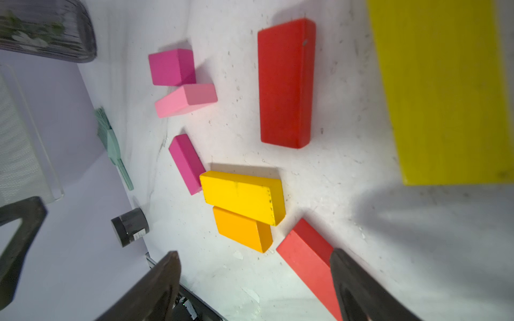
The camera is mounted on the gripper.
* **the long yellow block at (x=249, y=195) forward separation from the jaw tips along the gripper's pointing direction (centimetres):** 5
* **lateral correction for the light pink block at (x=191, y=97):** left
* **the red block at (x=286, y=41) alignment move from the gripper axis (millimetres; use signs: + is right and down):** 15, -96
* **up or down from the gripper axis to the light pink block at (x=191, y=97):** up
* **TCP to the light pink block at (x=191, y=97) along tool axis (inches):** 3
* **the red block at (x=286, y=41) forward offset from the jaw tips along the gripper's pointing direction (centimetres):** 4
